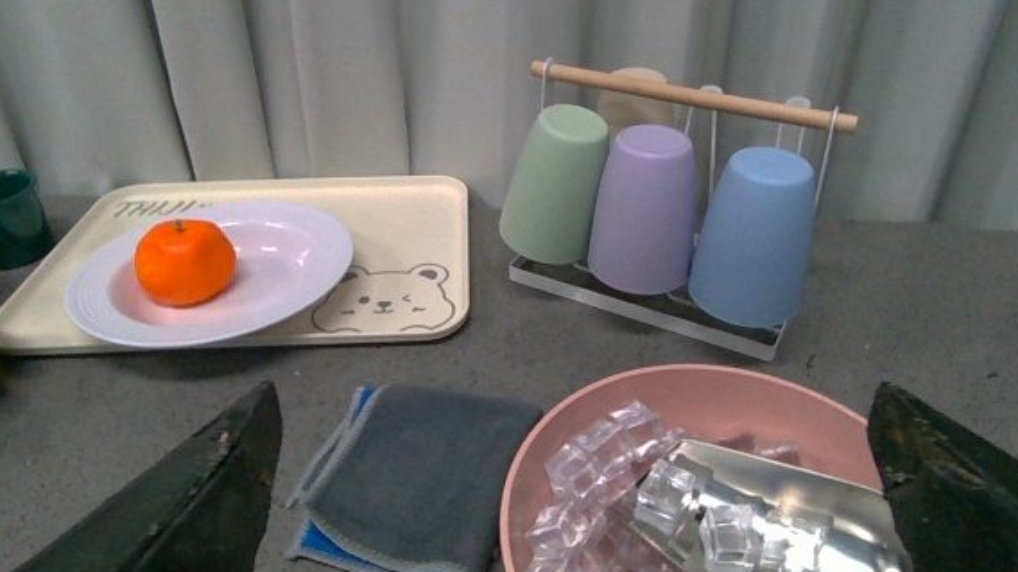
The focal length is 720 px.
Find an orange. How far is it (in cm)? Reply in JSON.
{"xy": [187, 260], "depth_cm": 55.5}
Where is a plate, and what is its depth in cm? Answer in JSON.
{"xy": [294, 271], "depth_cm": 62.6}
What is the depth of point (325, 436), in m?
0.473
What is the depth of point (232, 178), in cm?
76.0
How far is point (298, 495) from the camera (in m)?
0.423
